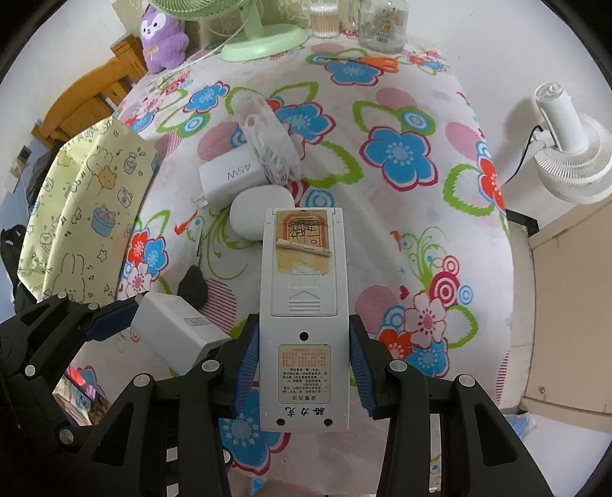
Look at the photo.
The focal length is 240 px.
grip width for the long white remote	0.043 m
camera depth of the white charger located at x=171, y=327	0.099 m
